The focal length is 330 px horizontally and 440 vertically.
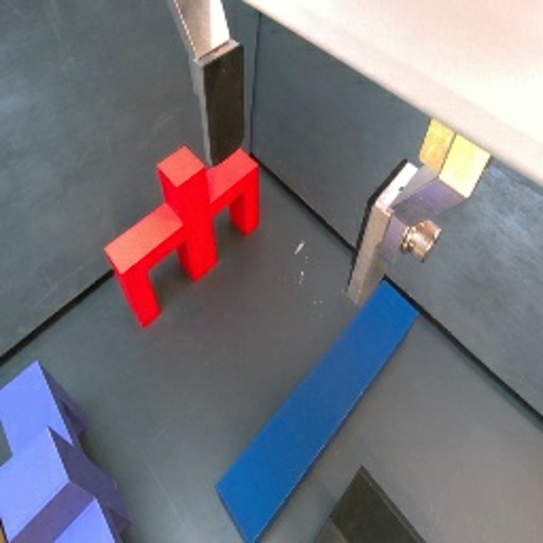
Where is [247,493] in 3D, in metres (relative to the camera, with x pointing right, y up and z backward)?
(-0.012, -0.112, -0.226)

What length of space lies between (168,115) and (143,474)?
0.28 metres

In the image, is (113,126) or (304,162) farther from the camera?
(304,162)

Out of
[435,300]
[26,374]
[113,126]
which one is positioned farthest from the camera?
[113,126]

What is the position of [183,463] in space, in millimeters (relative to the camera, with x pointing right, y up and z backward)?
(-66, -116, -269)

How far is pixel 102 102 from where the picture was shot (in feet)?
1.13

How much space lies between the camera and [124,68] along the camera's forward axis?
13.81 inches

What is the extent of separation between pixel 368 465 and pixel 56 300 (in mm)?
313

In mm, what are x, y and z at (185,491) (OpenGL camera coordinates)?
(-62, -128, -259)

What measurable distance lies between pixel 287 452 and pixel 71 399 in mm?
178

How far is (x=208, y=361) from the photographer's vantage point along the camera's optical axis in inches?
12.25

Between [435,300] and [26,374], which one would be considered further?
[435,300]

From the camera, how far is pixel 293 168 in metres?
0.42

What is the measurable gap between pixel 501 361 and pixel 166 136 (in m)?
0.38

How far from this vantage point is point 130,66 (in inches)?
13.94

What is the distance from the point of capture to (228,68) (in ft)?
0.43

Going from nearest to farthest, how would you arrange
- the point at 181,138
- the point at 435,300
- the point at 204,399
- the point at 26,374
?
the point at 26,374
the point at 204,399
the point at 435,300
the point at 181,138

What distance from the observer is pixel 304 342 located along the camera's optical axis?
1.053 feet

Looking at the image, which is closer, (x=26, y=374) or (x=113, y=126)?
(x=26, y=374)

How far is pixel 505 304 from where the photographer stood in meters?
0.30

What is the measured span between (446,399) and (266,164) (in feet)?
0.96

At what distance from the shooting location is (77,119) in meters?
0.33

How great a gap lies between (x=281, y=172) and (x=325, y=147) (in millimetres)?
68
